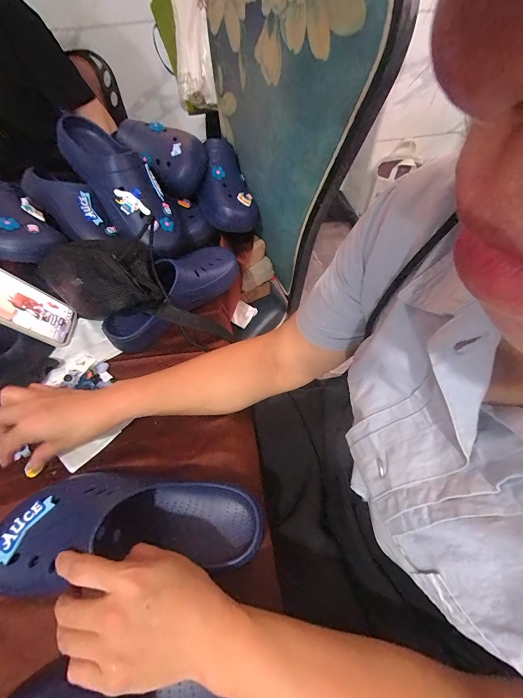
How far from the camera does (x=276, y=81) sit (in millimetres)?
471

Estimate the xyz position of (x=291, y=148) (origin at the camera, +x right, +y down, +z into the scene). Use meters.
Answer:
(0.049, -0.329, 0.490)

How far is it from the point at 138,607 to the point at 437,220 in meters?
0.36

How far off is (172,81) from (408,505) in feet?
5.75

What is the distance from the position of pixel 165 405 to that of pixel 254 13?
1.923ft

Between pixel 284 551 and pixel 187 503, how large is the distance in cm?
13.7

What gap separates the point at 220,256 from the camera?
21.72 inches

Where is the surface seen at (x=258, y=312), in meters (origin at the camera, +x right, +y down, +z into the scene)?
(-0.007, -0.091, 0.748)

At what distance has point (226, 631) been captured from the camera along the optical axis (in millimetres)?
232

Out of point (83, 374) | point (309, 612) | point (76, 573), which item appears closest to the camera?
point (76, 573)

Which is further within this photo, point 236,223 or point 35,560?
point 236,223

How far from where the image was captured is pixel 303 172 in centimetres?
50.7

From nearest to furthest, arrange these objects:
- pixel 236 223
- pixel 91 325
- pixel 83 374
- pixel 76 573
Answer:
pixel 76 573, pixel 83 374, pixel 91 325, pixel 236 223

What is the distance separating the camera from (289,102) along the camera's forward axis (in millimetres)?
461

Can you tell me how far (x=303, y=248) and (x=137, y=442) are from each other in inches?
18.96

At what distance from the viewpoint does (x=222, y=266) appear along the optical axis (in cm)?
54.1

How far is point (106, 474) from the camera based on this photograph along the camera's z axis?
356 mm

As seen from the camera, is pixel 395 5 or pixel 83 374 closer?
pixel 395 5

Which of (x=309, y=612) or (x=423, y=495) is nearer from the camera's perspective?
(x=423, y=495)

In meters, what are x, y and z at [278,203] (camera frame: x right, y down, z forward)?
(0.034, -0.287, 0.593)

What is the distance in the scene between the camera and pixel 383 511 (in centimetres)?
25.3

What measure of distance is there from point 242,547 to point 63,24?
173.5cm

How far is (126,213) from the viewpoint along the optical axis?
50.1 cm
